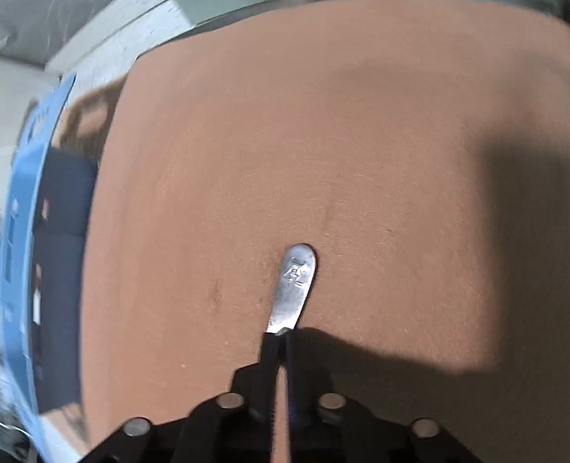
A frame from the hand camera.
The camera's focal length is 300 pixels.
Q1. i need the depth for point (133, 96)
(A) 13 centimeters
(B) 22 centimeters
A1. (B)

Q2. How far back from the lens is point (390, 98)?
(A) 7 centimeters
(B) 12 centimeters
A2. (B)

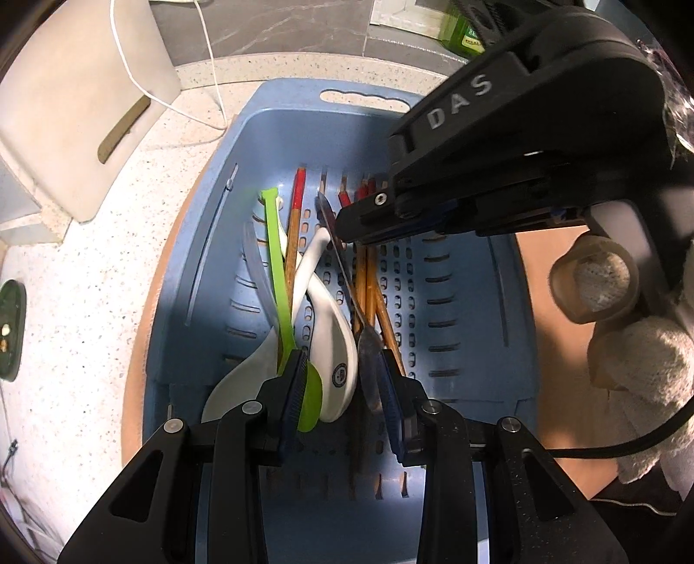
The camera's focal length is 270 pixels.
Q3. i need the depth for point (450, 187)
(A) 14 centimeters
(B) 8 centimeters
A3. (B)

Q4. How far back from the lens is point (328, 249)?
(A) 19 centimeters
(B) 10 centimeters
(C) 37 centimeters
A4. (A)

